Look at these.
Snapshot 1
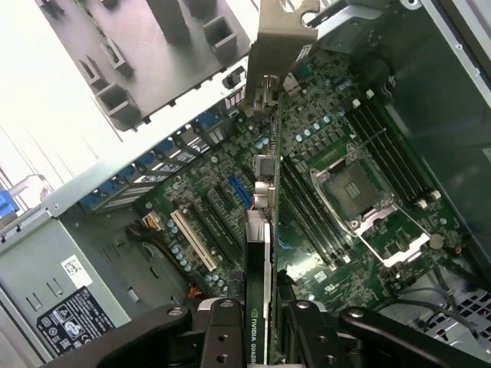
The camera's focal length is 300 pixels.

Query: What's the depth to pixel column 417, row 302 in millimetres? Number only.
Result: 347
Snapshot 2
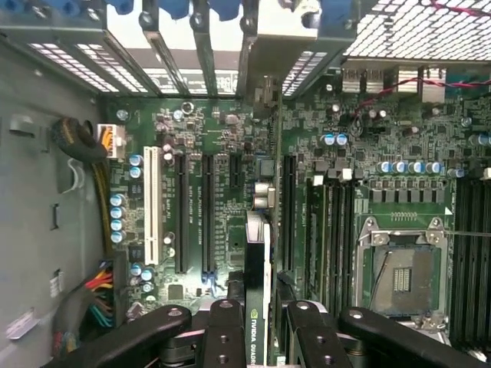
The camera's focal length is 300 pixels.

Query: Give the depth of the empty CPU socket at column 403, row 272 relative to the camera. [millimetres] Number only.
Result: 243
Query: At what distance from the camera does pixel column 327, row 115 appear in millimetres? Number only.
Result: 234
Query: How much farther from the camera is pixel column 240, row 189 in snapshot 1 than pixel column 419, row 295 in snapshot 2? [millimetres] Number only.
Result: 124
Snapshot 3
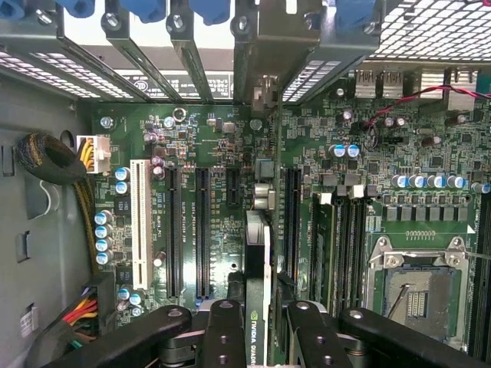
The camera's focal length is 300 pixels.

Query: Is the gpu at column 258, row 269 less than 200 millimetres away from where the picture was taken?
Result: yes
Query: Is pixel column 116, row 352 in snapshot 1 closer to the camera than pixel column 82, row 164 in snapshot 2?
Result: yes
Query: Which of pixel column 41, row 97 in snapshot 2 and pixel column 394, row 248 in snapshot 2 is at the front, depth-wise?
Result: pixel column 41, row 97 in snapshot 2
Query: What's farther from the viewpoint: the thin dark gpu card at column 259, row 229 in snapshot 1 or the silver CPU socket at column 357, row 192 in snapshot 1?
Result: silver CPU socket
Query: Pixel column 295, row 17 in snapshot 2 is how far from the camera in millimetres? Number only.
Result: 107
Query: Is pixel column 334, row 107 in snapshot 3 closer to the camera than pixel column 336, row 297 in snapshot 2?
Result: yes
